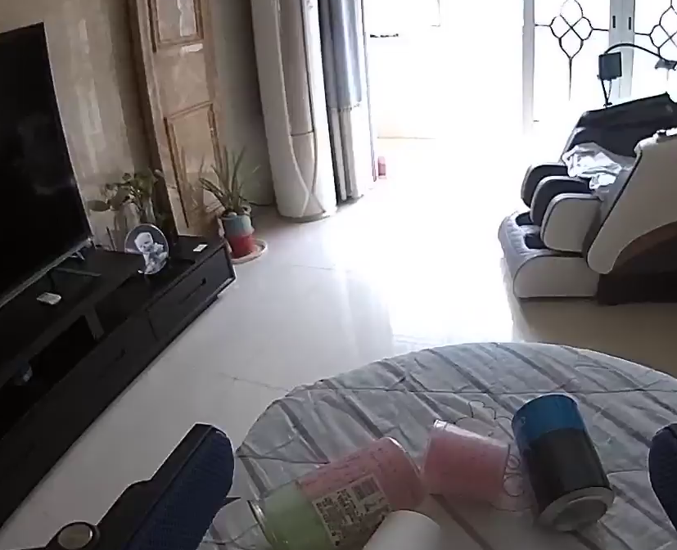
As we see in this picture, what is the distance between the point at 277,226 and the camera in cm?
280.2

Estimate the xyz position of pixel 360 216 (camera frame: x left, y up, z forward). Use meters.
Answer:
(-0.119, 0.324, 2.790)

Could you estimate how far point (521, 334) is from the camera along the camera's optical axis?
1693 millimetres

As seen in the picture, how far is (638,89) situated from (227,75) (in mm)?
2075

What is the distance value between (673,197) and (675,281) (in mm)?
398

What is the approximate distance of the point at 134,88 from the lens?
199.9 centimetres

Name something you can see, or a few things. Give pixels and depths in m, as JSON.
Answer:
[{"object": "cream-and-brown massage chair", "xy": [670, 187], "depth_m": 1.412}]

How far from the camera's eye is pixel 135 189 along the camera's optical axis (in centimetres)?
203.0

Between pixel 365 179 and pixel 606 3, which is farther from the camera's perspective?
pixel 365 179

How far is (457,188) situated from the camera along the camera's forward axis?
9.926 feet

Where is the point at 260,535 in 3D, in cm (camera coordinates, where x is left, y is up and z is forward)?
(7.5, -22.0, 39.0)

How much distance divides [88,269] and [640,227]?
6.523 feet

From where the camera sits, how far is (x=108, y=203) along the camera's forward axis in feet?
6.537

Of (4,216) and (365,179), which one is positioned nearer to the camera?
(4,216)

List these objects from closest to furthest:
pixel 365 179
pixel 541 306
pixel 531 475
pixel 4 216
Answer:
pixel 531 475, pixel 4 216, pixel 541 306, pixel 365 179

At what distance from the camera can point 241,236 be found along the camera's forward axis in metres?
2.461

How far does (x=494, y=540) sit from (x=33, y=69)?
5.845 ft

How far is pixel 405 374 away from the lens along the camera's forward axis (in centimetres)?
55.0
